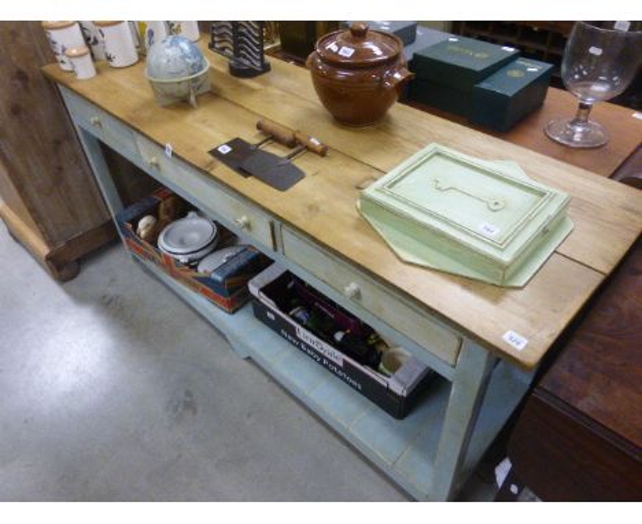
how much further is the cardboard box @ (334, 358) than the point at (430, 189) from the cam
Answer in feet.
1.2
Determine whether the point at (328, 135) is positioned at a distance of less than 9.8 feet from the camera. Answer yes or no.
yes
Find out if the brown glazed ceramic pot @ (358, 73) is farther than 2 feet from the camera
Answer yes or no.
yes
